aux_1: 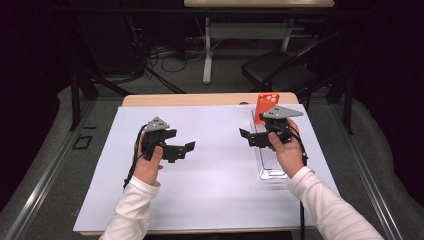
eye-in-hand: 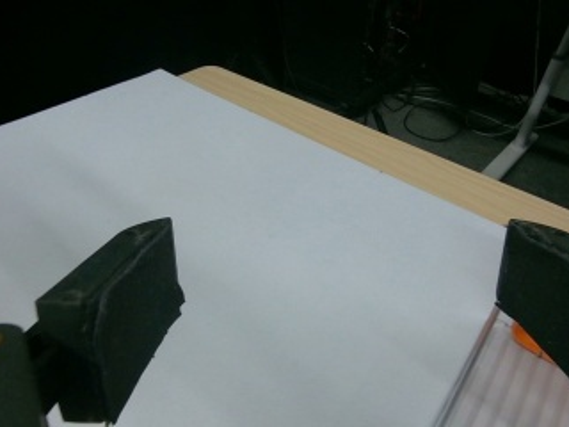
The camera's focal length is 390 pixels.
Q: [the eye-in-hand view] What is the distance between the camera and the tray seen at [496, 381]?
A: The estimated depth of the tray seen at [496, 381] from the camera is 24.3 cm.
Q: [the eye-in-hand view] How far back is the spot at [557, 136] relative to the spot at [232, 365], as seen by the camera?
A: The difference in camera distance, the spot at [557, 136] minus the spot at [232, 365], is 137.9 cm.
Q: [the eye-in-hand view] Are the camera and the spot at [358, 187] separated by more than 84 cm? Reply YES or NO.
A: NO
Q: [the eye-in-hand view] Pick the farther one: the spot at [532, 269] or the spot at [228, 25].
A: Comparing how far the spot at [532, 269] and the spot at [228, 25] are from the camera, the farther is the spot at [228, 25].
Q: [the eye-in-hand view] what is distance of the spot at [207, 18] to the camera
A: The z-distance from the camera to the spot at [207, 18] is 138.5 cm.
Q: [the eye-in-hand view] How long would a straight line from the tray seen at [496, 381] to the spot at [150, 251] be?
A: The segment joining the tray seen at [496, 381] and the spot at [150, 251] has a length of 25.4 cm.
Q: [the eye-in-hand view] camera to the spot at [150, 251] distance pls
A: The photo places the spot at [150, 251] at a depth of 7.8 cm.
